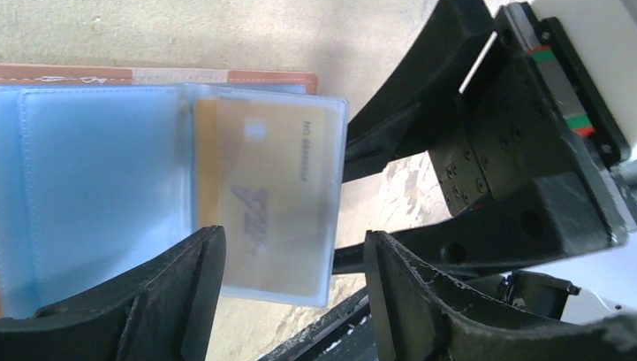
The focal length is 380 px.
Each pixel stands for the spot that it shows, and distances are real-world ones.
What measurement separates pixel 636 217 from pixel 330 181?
9.8cm

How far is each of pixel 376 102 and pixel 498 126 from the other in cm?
5.0

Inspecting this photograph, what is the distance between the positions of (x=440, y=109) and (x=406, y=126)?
0.051 ft

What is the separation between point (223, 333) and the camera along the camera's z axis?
0.709ft

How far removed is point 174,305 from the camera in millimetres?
95

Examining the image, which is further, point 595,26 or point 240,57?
point 240,57

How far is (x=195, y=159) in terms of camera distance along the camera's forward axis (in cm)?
15.8

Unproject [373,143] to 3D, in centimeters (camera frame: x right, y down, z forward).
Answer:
(2.5, -1.7, 17.3)

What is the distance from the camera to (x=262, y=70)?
0.602 feet

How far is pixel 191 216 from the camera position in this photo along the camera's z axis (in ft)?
0.547

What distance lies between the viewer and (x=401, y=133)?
0.170m

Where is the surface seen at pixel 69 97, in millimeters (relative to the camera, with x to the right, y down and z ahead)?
(-76, -25, 114)

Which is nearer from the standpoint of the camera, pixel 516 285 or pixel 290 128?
pixel 290 128

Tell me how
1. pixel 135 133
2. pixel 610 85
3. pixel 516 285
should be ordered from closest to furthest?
pixel 610 85, pixel 135 133, pixel 516 285

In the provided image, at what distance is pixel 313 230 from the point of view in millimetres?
165

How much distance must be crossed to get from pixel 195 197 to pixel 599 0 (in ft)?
0.504

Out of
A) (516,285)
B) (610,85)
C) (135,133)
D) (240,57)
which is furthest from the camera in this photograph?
(516,285)

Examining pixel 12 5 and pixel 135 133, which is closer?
pixel 12 5

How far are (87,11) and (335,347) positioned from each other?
0.970 feet

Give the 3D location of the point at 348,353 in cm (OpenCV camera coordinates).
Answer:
(2.7, 15.5, 34.6)

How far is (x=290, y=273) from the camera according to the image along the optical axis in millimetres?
172

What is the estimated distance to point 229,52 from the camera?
16.7 cm

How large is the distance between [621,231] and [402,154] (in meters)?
0.106
